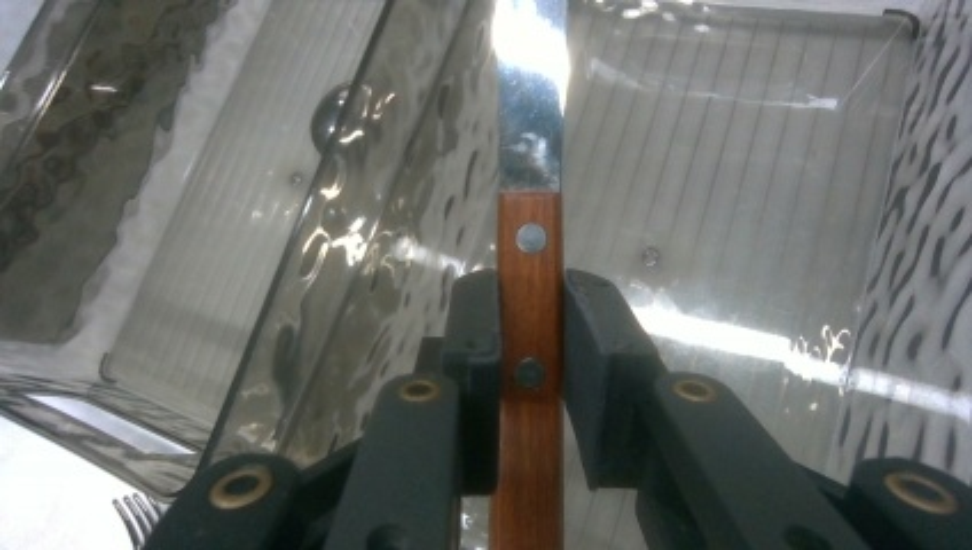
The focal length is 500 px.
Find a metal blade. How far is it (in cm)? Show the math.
Position in the image: (521, 150)
Endpoints: (500, 95), (565, 95)
Apparent size = 565 - 500 = 65 px
Actual size ~ 1.1 cm
Distance from the camera = focal length * actual size / apparent size = 500 * 1.1 / 65 = 8.5 cm
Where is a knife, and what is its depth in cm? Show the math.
Position in the image: (521, 118)
Endpoints: (498, 275), (560, 275)
Apparent size = 560 - 498 = 62 px
Actual size ~ 1.1 cm
Distance from the camera = focal length * actual size / apparent size = 500 * 1.1 / 62 = 8.9 cm
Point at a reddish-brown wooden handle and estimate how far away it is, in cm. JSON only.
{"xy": [528, 498], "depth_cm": 8.5}
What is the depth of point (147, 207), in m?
0.284
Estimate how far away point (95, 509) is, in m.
0.239
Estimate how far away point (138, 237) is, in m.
0.280
